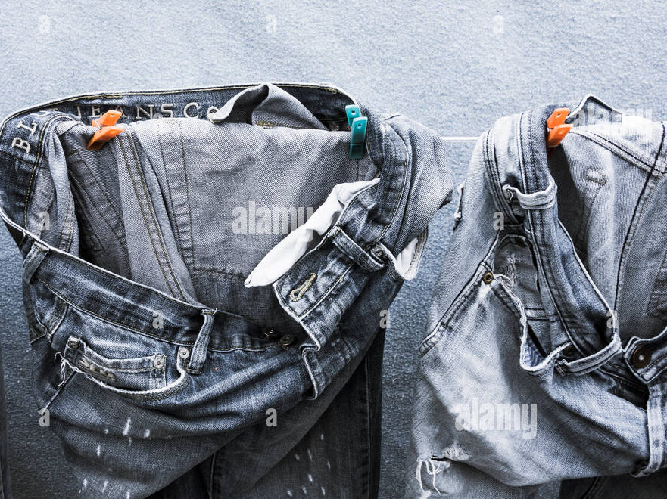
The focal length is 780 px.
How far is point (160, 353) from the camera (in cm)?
72.7
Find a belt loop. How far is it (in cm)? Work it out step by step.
Pixel: (201, 342)
Opposite edges: (193, 373), (210, 309)
Span in the image = √((210 - 193)² + (373 - 309)²) = 66 px
True span ≈ 6.3 cm
Distance from the camera = focal length × true span / span in the image = 780 × 6.3 / 66 = 74.5 cm
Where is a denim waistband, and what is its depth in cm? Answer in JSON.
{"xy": [223, 104], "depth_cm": 78.1}
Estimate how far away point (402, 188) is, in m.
0.723
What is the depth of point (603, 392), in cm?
74.8
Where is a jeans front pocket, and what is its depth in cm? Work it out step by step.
Pixel: (125, 372)
Opposite edges: (62, 355), (184, 385)
Span in the image = √((184 - 62)² + (385 - 355)²) = 126 px
True span ≈ 11.6 cm
Distance from the camera = focal length × true span / span in the image = 780 × 11.6 / 126 = 71.8 cm
